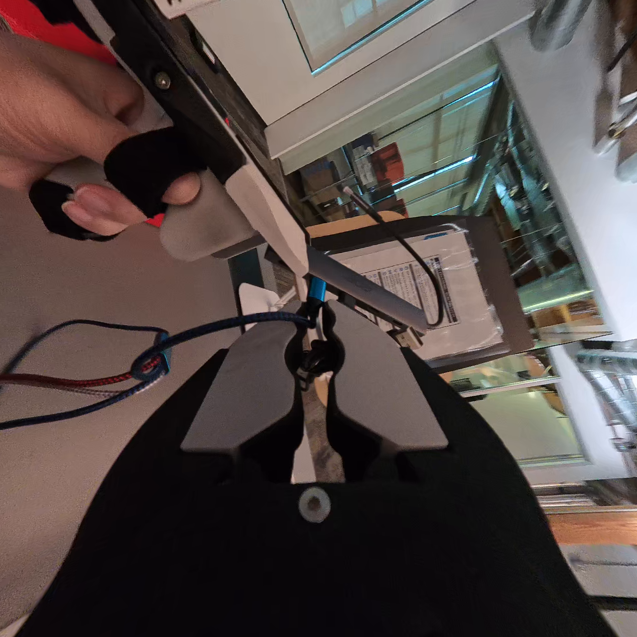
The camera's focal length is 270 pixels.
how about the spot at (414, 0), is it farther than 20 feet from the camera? No
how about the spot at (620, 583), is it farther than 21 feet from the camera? No
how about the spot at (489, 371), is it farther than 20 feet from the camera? No
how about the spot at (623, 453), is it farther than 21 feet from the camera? No
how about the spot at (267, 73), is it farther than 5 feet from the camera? Yes
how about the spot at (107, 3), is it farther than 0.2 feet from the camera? Yes
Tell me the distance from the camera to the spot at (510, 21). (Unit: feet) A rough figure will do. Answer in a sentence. The camera sees the spot at (510, 21) at a depth of 8 feet.
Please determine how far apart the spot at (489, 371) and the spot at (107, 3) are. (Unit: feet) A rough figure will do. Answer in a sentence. distance from the spot at (489, 371) to the spot at (107, 3) is roughly 18 feet
